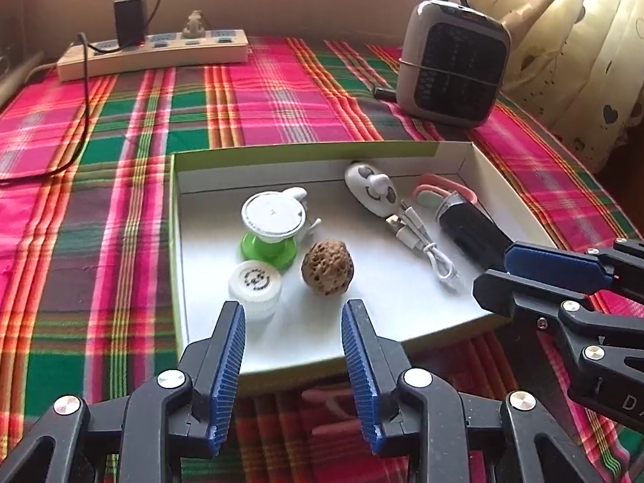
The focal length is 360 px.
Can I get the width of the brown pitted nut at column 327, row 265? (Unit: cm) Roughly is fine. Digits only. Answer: 3
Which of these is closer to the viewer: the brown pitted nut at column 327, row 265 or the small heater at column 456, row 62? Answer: brown pitted nut
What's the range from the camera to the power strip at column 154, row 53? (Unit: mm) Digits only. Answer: 382
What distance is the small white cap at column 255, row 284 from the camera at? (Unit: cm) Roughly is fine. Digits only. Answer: 17
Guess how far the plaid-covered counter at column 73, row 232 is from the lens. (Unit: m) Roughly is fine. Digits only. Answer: 0.21
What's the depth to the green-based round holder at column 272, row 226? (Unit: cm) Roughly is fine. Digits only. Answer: 18
